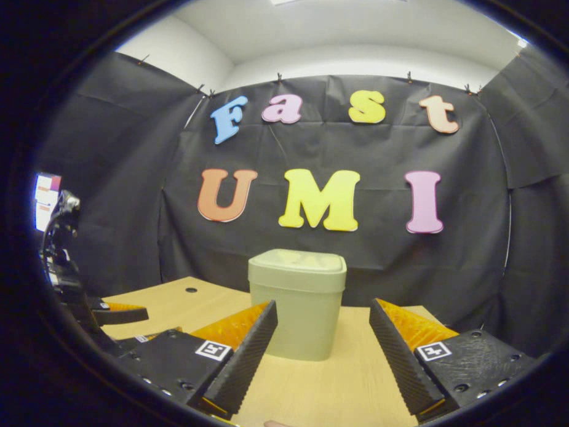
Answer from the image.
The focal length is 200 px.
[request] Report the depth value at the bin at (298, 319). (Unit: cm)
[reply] 34.7
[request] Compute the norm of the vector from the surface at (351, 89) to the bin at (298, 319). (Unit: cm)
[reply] 121.2
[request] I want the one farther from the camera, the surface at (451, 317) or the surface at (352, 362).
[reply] surface at (451, 317)
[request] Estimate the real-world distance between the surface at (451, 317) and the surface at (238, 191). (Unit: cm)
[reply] 125.8
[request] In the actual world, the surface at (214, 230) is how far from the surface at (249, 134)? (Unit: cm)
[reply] 60.7
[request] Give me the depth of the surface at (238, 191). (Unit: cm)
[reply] 95.7
